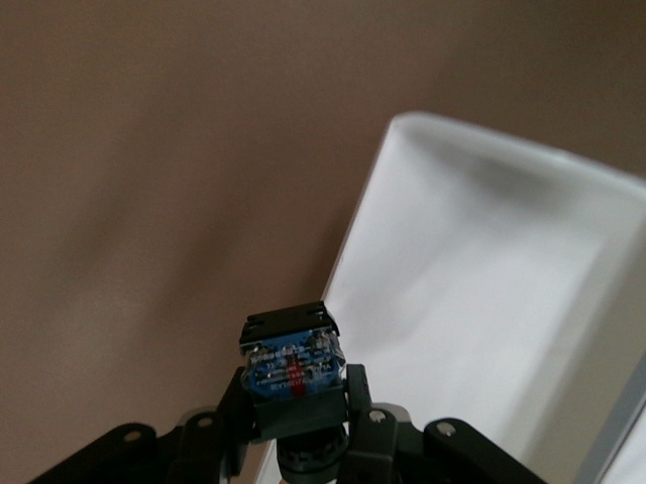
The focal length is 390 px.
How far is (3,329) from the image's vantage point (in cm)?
43.4

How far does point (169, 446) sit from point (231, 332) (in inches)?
13.76

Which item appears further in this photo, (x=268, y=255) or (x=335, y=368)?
(x=268, y=255)

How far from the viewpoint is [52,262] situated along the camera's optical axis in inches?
16.50

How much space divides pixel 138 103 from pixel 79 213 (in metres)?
0.132

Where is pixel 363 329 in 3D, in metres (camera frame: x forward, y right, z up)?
(0.232, 0.023, -0.051)

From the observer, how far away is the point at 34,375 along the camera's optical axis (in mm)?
451

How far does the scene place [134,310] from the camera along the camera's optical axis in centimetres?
43.8

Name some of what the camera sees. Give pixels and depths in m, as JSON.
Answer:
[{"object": "button", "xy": [291, 364], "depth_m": 0.136}]

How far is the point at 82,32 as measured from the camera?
0.365 m

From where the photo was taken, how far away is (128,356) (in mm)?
452

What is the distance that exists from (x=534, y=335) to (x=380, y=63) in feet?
0.969

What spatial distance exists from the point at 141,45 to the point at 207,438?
388mm

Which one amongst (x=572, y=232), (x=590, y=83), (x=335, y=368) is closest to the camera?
(x=335, y=368)

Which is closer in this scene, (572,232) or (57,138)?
(572,232)

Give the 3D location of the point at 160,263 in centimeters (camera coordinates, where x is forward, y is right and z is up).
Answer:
(42.8, -18.1, -2.2)

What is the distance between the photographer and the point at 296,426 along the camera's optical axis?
5.25 inches

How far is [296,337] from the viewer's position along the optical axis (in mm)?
143
